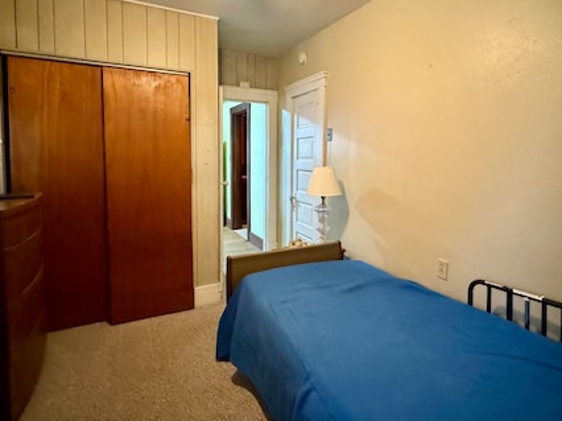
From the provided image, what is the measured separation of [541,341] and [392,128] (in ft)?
5.02

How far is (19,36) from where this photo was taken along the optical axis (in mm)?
2434

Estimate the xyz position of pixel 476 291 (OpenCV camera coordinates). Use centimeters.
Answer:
(112, 45, 179)

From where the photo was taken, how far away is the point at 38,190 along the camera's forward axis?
2.64 metres

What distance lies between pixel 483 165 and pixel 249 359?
1.64 meters

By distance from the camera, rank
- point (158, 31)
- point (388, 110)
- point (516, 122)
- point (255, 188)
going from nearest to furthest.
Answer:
point (516, 122) < point (388, 110) < point (158, 31) < point (255, 188)

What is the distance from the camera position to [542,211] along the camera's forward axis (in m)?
1.42

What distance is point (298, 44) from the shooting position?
3.40 m

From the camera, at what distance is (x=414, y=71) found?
2029 mm

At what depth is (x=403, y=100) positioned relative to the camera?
7.06ft

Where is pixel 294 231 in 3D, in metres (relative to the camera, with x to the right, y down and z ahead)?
(0.20, 0.22, 3.86)

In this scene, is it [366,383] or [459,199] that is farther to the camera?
[459,199]

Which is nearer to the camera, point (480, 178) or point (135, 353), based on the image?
point (480, 178)

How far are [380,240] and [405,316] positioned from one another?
0.97 m

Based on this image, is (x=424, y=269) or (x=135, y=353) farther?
(x=135, y=353)

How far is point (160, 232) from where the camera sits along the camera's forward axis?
298 centimetres

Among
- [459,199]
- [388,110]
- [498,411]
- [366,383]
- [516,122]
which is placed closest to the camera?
[498,411]

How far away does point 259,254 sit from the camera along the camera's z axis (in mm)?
2293

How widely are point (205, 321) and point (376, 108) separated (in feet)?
7.36

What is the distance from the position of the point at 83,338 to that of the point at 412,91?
300cm

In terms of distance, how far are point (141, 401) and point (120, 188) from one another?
1.54 metres

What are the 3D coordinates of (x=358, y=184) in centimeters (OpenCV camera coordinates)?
(67, -24, 271)

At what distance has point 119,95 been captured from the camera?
2.68 metres
